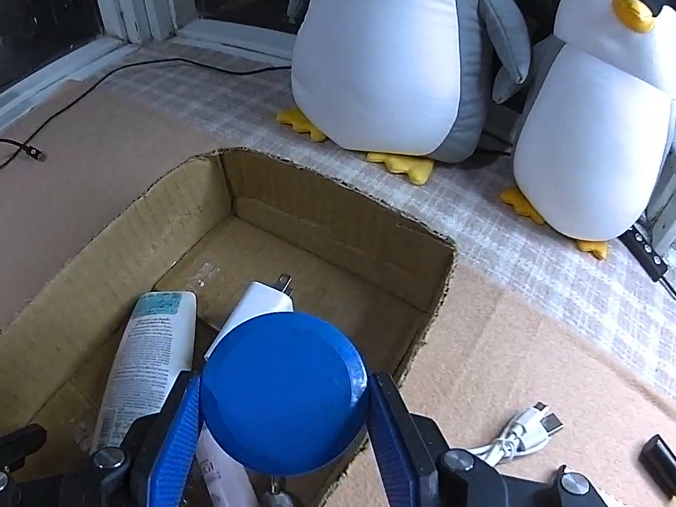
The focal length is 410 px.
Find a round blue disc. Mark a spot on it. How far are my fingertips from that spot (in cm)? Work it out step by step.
Where the fingertips would meet: pixel (286, 388), depth ~ 12.9 cm
Round blue disc: pixel (281, 392), depth ~ 11.0 cm
Ahead = object depth - fingertip depth = 11.0 - 12.9 = -1.9 cm
Right of the fingertips ~ -0.1 cm
Down from the fingertips ~ -0.4 cm
Straight-line distance = sqrt(ahead**2 + right**2 + down**2) = sqrt((-1.9)**2 + (-0.1)**2 + (-0.4)**2) = 1.9 cm
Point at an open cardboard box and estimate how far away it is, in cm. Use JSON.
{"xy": [334, 195], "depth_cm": 22.3}
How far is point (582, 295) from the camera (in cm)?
24.1
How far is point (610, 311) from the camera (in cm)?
23.1
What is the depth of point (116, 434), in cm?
16.8
